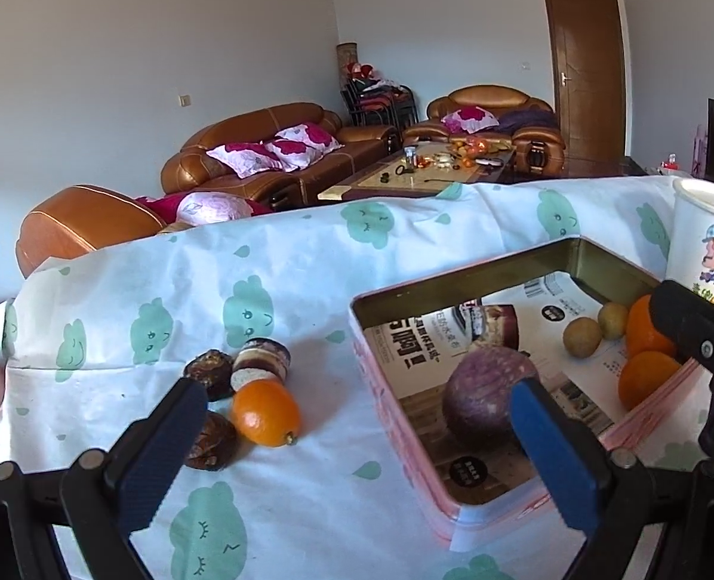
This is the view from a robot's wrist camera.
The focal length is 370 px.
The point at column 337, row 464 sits 176mm from the camera.
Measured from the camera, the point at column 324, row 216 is 313mm away.
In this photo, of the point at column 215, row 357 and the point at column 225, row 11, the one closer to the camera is the point at column 215, row 357.
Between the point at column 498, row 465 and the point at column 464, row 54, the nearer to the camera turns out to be the point at column 498, row 465.
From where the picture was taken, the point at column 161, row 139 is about 2251mm away.
